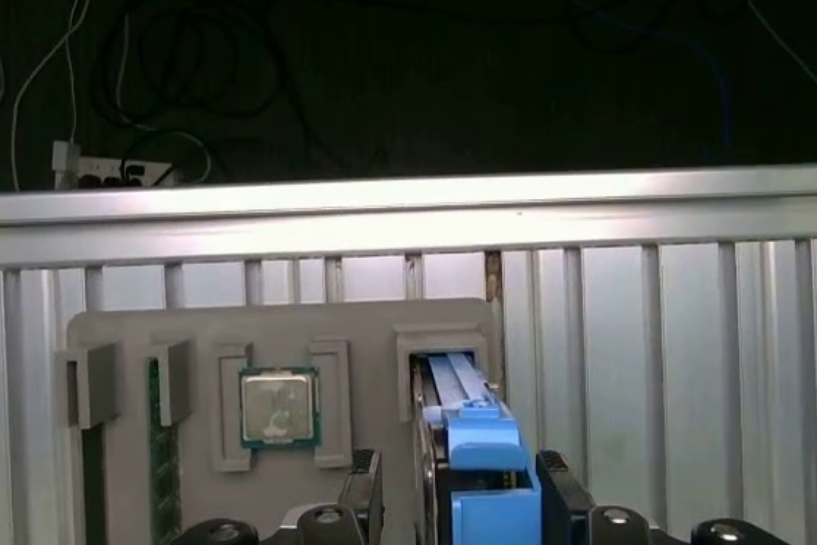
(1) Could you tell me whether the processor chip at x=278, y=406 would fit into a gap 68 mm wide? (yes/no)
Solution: Yes
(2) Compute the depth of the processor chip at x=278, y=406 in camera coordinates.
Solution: Around 0.27 m
